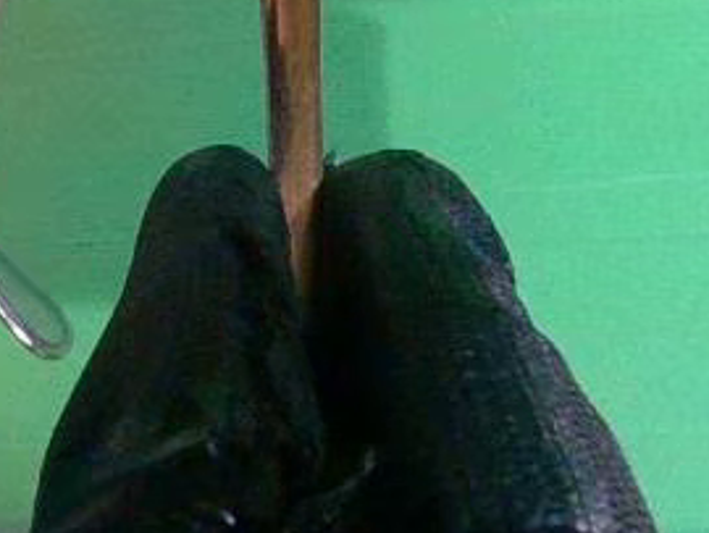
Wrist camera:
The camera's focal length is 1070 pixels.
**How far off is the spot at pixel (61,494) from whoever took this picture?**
0.065m

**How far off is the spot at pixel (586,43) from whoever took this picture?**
0.390m

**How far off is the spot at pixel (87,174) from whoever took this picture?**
0.391m

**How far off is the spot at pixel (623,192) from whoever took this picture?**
0.362m

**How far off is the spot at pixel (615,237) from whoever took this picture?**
0.356m

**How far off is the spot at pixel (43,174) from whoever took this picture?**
0.394m

